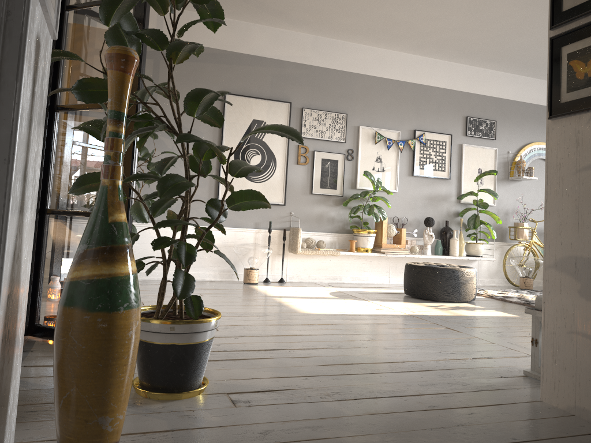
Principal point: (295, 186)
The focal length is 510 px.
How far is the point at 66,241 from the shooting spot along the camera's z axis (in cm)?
262

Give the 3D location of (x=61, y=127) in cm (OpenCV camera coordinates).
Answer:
(-124, -32, 271)

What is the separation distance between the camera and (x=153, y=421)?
166cm

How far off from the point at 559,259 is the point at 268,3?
4.26 m

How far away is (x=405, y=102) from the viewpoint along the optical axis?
6.66 m

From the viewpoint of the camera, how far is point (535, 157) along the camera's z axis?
288 inches

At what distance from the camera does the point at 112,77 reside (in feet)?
4.54

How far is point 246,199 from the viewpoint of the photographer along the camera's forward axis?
1.98m

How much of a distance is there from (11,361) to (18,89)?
69 centimetres

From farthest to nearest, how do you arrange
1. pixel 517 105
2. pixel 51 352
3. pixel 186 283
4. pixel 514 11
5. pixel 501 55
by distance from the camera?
pixel 517 105, pixel 501 55, pixel 514 11, pixel 51 352, pixel 186 283

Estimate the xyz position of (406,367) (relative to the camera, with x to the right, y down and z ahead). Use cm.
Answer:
(54, 89, 250)

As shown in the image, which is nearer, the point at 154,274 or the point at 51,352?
the point at 51,352

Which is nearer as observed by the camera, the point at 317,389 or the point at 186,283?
the point at 186,283

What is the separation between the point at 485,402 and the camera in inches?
80.4

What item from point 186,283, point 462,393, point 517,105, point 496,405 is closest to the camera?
point 186,283

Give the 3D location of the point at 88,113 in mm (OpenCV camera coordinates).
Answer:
(-1073, -376, 2641)

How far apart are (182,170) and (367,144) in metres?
2.31

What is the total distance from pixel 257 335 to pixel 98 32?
1896 mm

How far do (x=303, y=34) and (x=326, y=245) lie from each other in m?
2.58

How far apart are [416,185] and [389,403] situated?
4.92 m

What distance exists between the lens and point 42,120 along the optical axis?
149 centimetres

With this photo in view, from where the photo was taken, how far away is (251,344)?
9.16 feet

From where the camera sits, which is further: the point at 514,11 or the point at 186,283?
the point at 514,11
